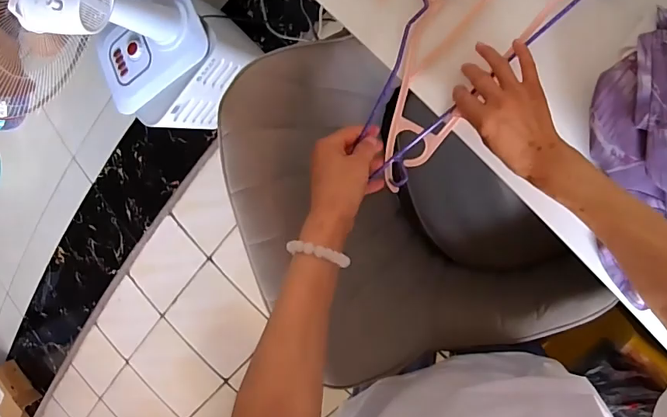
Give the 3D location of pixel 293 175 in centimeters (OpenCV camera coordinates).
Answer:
(-4.5, -3.6, 53.0)

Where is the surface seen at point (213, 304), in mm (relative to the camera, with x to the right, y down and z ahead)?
(-386, 308, 1467)

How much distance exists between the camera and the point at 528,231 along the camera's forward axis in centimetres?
82.0

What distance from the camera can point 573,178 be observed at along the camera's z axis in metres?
0.39

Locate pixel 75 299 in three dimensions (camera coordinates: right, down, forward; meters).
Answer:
(-0.998, 0.361, 1.607)

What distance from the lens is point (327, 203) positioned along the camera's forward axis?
1.447 ft

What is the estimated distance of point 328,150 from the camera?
18.33 inches

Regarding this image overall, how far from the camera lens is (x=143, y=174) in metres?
1.46

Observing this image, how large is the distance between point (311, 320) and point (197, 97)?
82.1cm

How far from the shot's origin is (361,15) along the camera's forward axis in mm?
510

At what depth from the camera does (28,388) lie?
1.75 meters

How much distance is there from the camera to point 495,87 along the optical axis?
0.43m

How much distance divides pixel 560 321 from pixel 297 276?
0.47m

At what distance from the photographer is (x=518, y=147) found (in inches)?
16.38

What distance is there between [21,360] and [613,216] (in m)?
2.32
